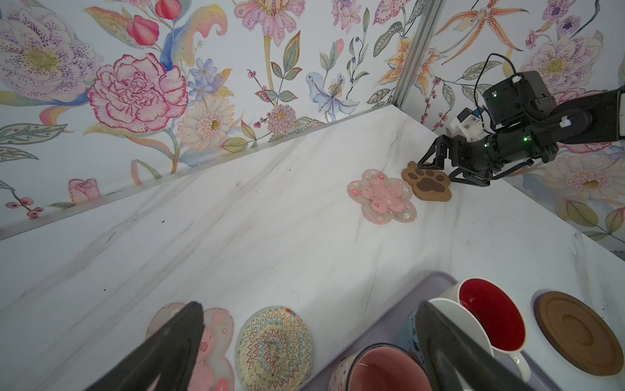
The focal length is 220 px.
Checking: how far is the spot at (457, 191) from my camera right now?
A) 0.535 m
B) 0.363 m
A
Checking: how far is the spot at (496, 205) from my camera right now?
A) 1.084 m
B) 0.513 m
B
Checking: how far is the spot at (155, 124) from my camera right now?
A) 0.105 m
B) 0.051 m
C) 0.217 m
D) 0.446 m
D
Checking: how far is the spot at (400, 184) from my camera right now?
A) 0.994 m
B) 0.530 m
B
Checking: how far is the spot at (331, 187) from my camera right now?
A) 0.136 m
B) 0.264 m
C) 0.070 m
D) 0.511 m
D
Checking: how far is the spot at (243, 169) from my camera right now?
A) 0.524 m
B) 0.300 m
A
